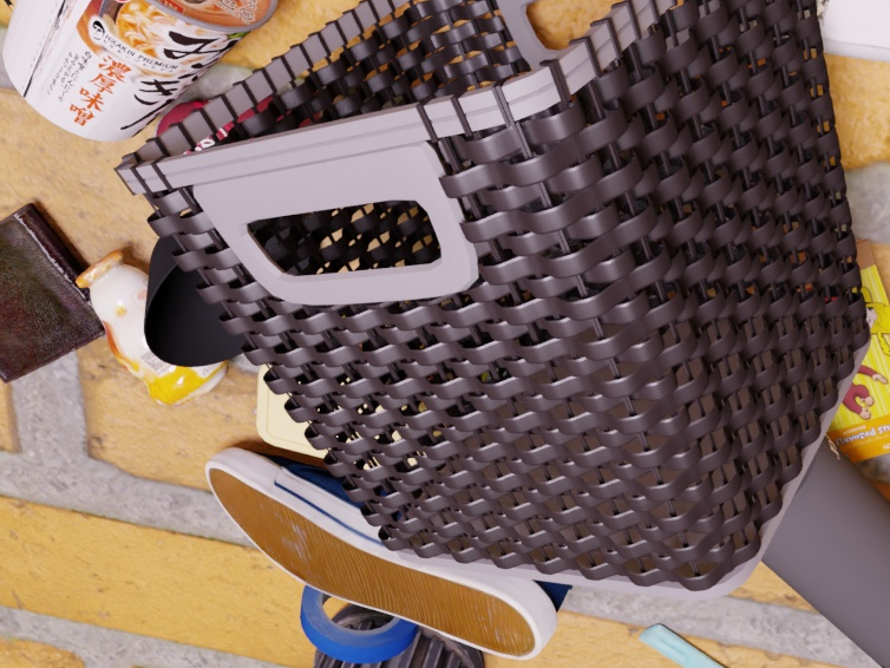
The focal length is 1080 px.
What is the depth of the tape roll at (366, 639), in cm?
81.9
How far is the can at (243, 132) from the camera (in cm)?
65.3
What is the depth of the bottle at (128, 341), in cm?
73.3
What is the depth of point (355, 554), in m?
0.72
